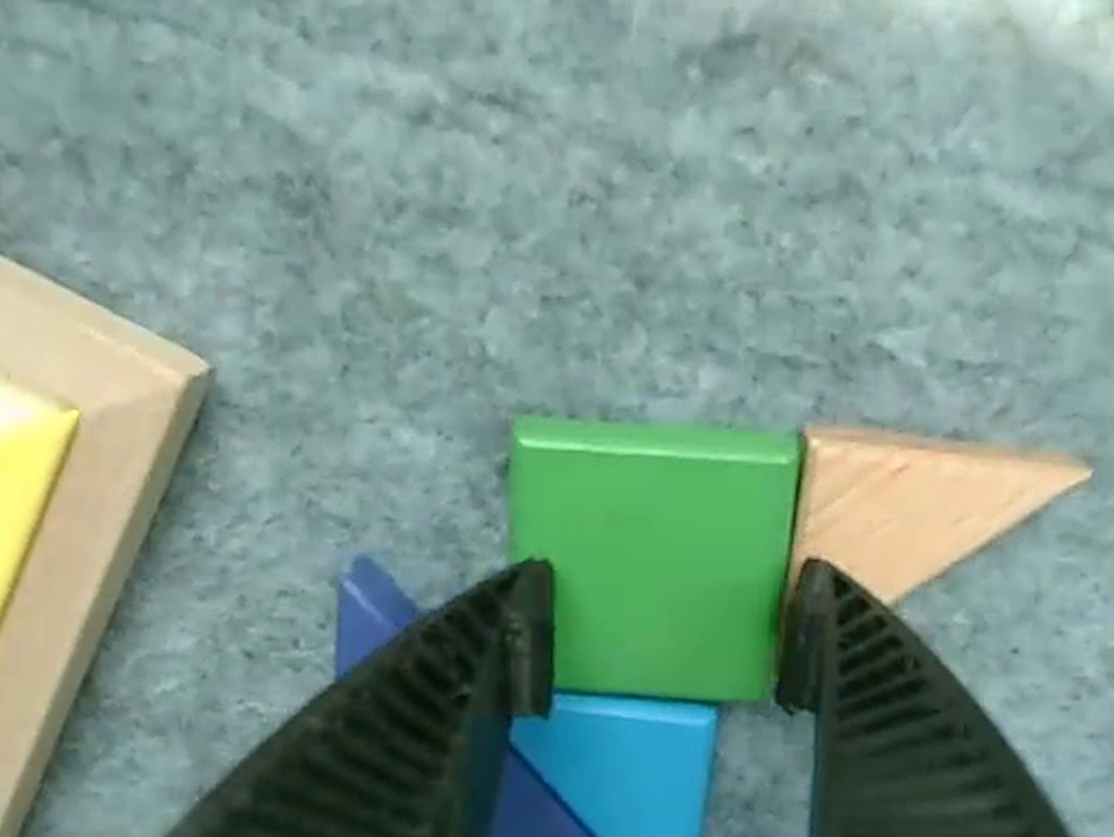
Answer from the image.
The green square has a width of 0.034 m.
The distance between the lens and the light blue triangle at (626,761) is 0.128 m.
